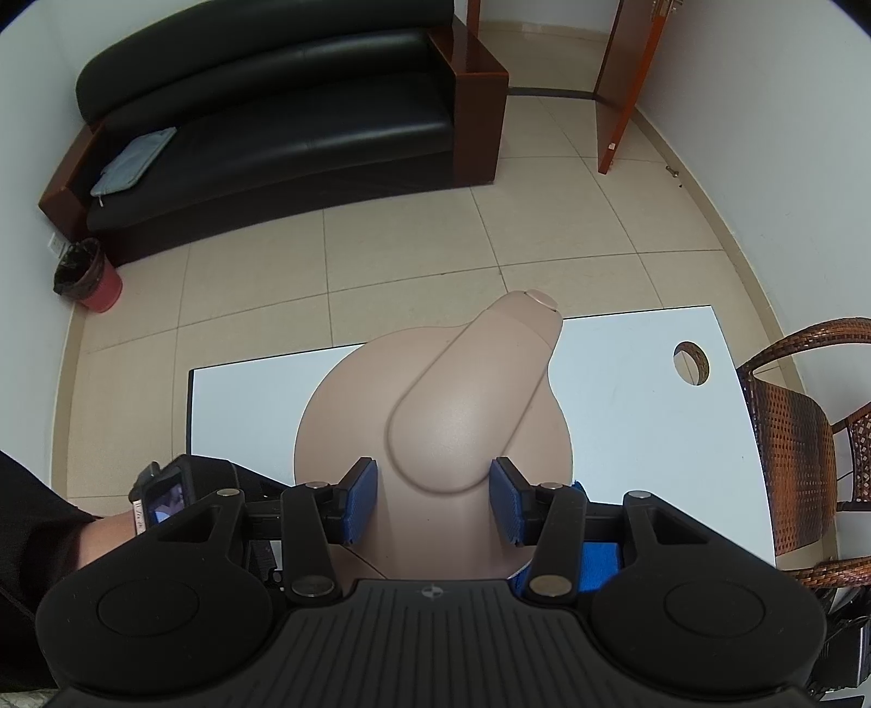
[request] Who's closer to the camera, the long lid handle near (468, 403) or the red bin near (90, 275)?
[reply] the long lid handle
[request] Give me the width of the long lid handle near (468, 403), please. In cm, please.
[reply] 5.0 cm
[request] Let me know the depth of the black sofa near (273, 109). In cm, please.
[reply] 128.8 cm
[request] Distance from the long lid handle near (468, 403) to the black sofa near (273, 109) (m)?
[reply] 1.664 m
